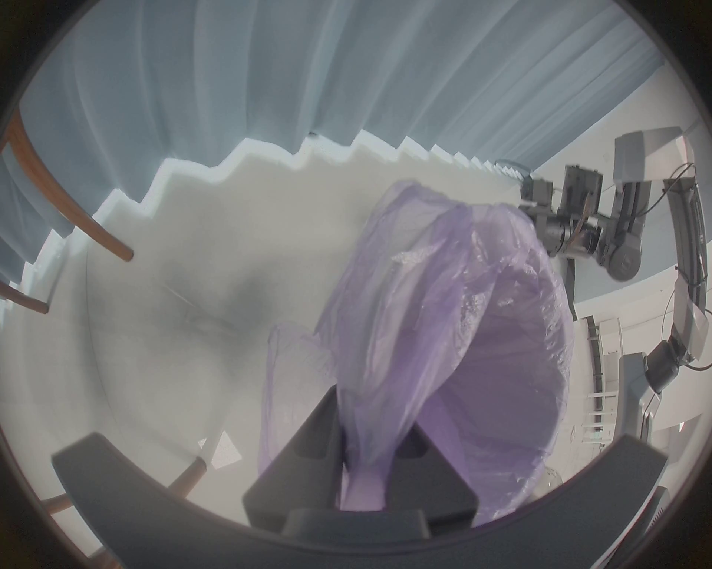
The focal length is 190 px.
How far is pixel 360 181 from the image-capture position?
1.695ft

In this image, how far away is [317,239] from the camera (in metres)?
0.416

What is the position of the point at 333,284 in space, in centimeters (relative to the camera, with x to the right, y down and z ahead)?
(-4.7, -0.1, 39.7)

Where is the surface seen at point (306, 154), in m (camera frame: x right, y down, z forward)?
(-0.142, -0.371, 0.474)

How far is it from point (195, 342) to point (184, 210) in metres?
0.285

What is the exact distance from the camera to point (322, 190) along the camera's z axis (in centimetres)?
45.8

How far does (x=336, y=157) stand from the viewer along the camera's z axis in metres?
0.511

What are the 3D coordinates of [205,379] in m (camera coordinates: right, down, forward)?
(-0.255, 0.161, 0.253)

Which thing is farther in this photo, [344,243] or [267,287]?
[344,243]

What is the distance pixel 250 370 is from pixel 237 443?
136 mm

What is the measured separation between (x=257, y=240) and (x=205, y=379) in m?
0.280

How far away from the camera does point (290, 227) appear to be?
1.307 ft

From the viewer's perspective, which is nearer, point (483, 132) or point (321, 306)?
point (321, 306)

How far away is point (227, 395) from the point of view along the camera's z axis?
0.259 metres

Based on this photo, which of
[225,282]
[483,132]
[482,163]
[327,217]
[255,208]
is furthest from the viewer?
[482,163]

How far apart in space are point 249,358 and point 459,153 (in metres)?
1.281

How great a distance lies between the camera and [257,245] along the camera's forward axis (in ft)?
1.177

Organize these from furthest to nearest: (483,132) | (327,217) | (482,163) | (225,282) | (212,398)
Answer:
(482,163) → (483,132) → (327,217) → (225,282) → (212,398)

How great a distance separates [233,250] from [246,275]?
0.059m

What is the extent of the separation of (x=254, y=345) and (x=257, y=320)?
0.150 feet

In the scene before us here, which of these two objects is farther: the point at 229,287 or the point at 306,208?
the point at 306,208

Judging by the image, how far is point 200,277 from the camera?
0.299 m

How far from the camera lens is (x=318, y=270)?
1.295 ft
